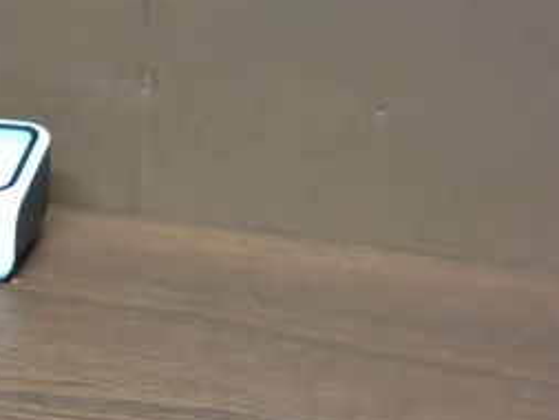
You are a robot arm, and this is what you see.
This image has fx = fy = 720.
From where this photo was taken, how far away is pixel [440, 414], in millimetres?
432 mm
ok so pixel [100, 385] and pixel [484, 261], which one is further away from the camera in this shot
Pixel [484, 261]
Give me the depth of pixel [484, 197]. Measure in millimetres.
613 mm
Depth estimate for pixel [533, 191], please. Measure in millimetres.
608 mm
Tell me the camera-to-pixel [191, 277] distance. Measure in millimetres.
546 mm
